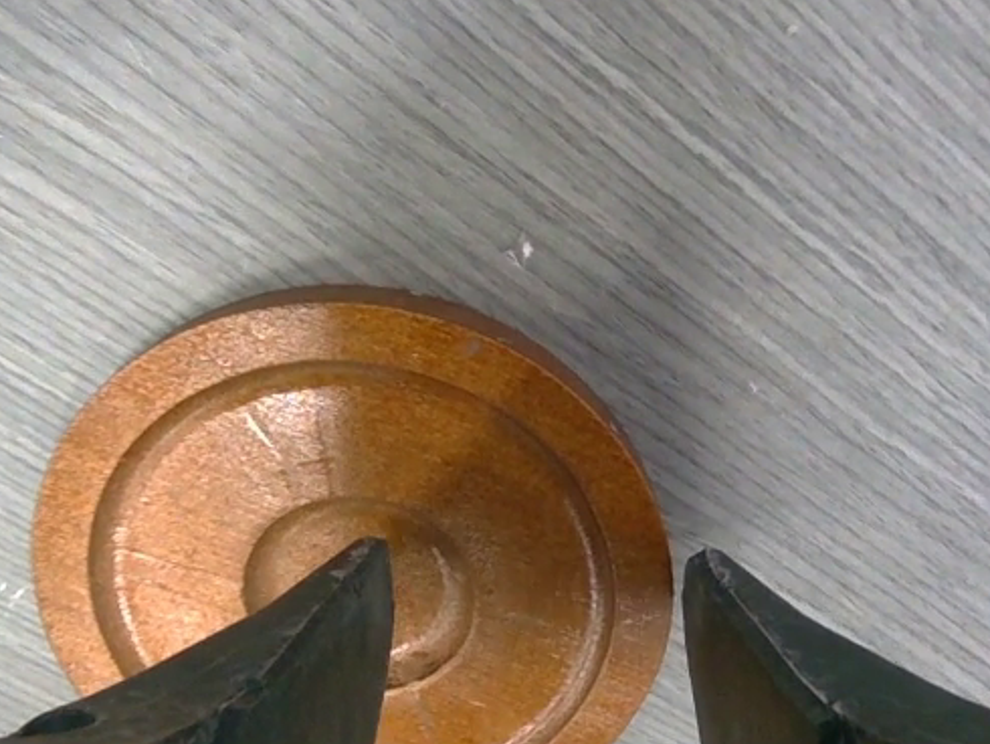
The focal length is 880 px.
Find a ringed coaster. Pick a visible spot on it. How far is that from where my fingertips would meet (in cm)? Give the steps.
Where the fingertips would meet: pixel (535, 568), depth ≈ 14.9 cm
Ringed coaster: pixel (340, 415), depth ≈ 13.5 cm
Forward = object depth − fingertip depth = 13.5 − 14.9 = -1.4 cm
Right of the fingertips ≈ -3.0 cm
Down from the fingertips ≈ -2.5 cm
Total distance = √(forward² + right² + down²) = √((-1.4)² + (-3.0)² + (-2.5)²) = 4.1 cm
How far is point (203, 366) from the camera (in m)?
0.131
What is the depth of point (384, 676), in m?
0.145
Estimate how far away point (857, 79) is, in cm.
12.8
